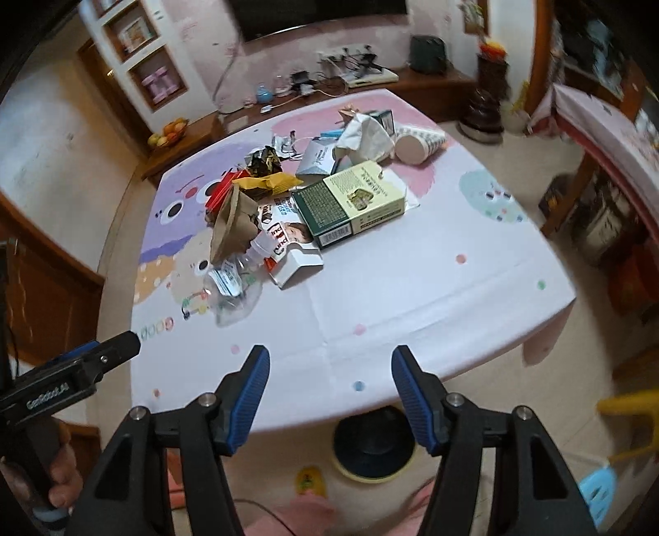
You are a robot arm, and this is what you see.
Which of the surface at [335, 107] or the surface at [425, 179] is the shorter distance from the camera? The surface at [425, 179]
Of the two, the surface at [133, 238] and the surface at [249, 132], which one is farther back? The surface at [133, 238]
which of the surface at [150, 235] and the surface at [473, 107] does the camera see from farther away The surface at [473, 107]
